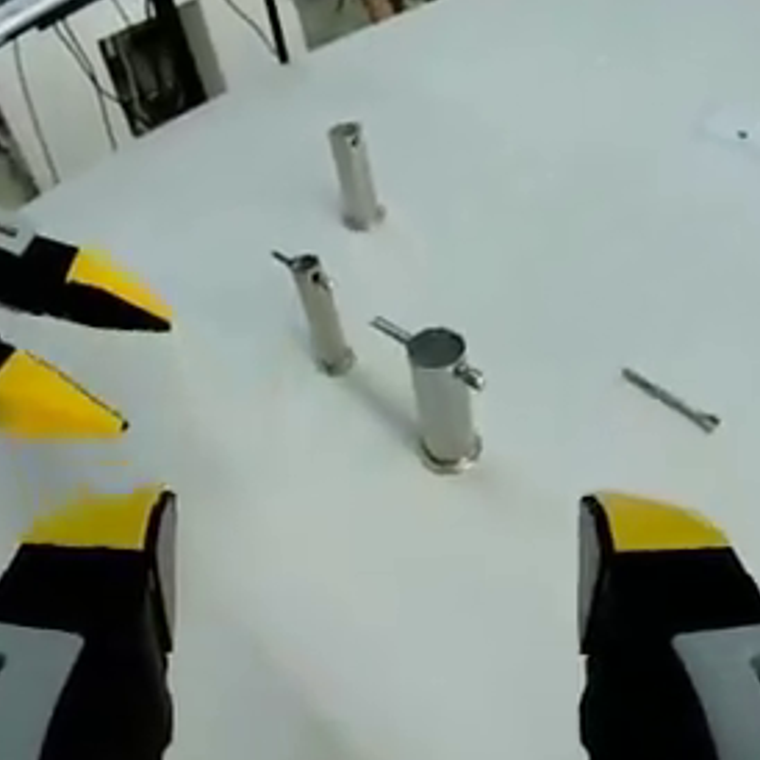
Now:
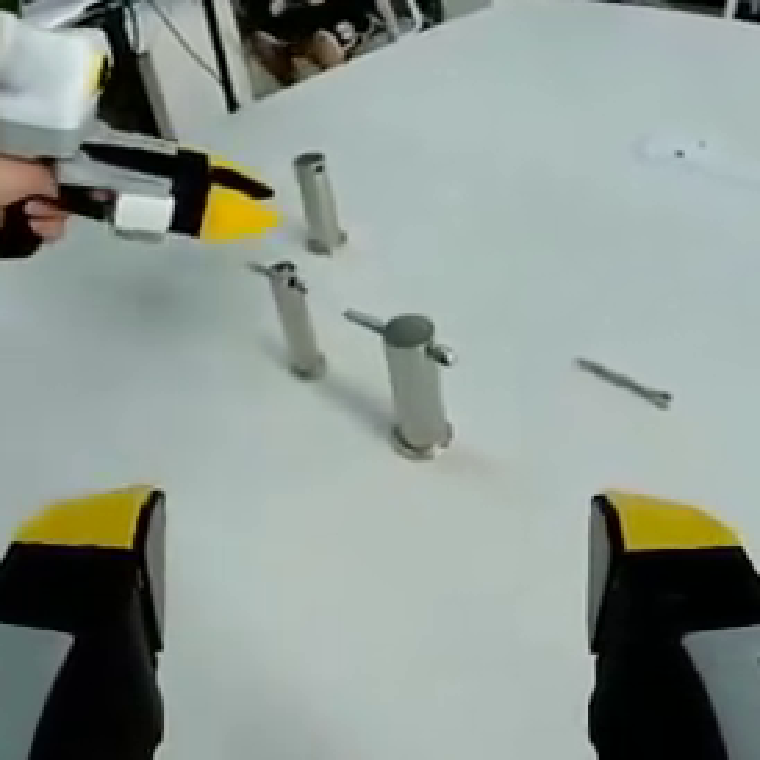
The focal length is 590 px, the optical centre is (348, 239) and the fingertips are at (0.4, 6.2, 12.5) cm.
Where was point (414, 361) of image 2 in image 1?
[442, 380]
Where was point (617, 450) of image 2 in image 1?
[654, 470]
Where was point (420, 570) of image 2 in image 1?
[436, 594]
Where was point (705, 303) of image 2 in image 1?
[759, 310]
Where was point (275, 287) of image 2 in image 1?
[300, 281]
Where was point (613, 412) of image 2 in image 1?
[657, 432]
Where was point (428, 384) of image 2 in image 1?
[456, 399]
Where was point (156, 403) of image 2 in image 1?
[177, 395]
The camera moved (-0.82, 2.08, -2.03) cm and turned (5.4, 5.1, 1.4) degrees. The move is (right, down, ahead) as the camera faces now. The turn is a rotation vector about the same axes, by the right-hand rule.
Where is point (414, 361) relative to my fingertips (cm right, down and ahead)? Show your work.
In image 1: (442, 380)
Lens distortion: small
With the camera's turn undone = (442, 380) rotated by (-5.4, -5.1, -1.4) degrees = (395, 437)
Shift in y = 437 - 361 = 76 px
Pixels from centre = 437 - 239 = 198 px
Depth = (focal length * move down - pixels from centre * move ahead) / shift = (590 * 2.08 - 198 * (-2.03)) / 76 = (1227.2 - (-401.94)) / 76 = 1629.14 / 76 = 21.4 cm
Right of the camera = (x - centre x) * depth / focal length = (414 - 348) * 21.4 / 590 = 2.4 cm
Down from the camera = (y - centre y) * depth / focal length = (361 - 239) * 21.4 / 590 = 4.4 cm
From the fingertips = (right, down, depth) - fingertips = (2.4, 4.4, 21.4) - (0.4, 6.2, 12.5) = (2.0, -1.8, 8.9) cm
Between the fingers? no
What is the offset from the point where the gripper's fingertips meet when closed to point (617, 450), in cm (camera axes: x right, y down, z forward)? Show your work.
In image 1: (654, 470)
Lens distortion: too large to triangulate
Depth: about 21.8 cm
Right of the camera: about 11.3 cm
Down from the camera: about 8.9 cm
From the fingertips = (right, down, depth) - fingertips = (11.3, 8.9, 21.8) - (0.4, 6.2, 12.5) = (10.9, 2.7, 9.3) cm
Between the fingers? no
